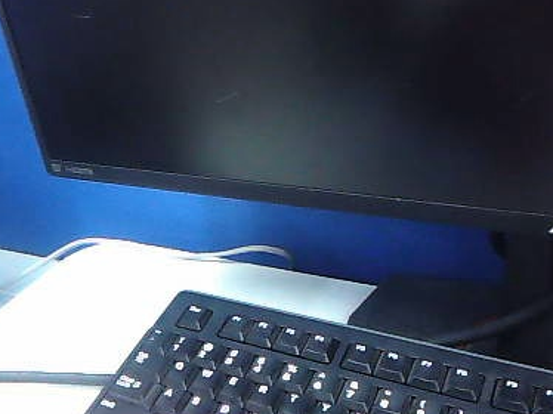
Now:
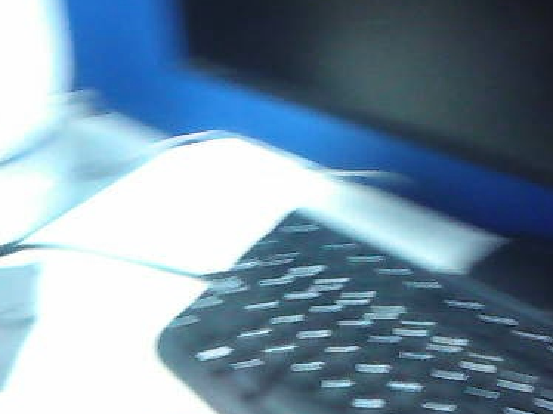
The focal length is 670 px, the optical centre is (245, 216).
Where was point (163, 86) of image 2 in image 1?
[24, 205]
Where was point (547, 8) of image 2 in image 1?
[357, 64]
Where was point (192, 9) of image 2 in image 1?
[40, 119]
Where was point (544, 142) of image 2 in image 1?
[383, 181]
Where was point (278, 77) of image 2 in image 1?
[136, 168]
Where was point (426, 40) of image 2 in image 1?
[263, 109]
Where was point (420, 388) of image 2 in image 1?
out of view
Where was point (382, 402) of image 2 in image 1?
out of view
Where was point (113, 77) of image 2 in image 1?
out of view
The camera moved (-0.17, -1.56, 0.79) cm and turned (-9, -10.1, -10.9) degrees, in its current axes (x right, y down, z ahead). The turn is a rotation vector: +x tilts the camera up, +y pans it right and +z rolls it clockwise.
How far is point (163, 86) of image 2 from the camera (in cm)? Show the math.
Match in image 1: (24, 205)
Lens distortion: small
Corrected for the turn = (24, 205) rotated by (9, 10.1, 10.9) degrees = (161, 72)
Parallax in y = 72 − 86 = -14 px
Pixels from centre = 72 − 216 = -144 px
Depth = (focal length × move down − pixels from centre × move ahead) ÷ parallax = (670 × (-1.56) − (-144) × 0.79) ÷ (-14) = (-1045.2 − (-113.76)) ÷ (-14) = -931.44 ÷ (-14) = 66.5 cm
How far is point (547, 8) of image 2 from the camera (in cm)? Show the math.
Match in image 1: (357, 64)
Lens distortion: small
Corrected for the turn = (357, 64) rotated by (9, 10.1, 10.9) degrees = (533, -24)
Parallax in y = -24 − 8 = -32 px
Pixels from centre = -24 − 216 = -240 px
Depth = (focal length × move down − pixels from centre × move ahead) ÷ parallax = (670 × (-1.56) − (-240) × 0.79) ÷ (-32) = (-1045.2 − (-189.6)) ÷ (-32) = -855.6 ÷ (-32) = 26.7 cm
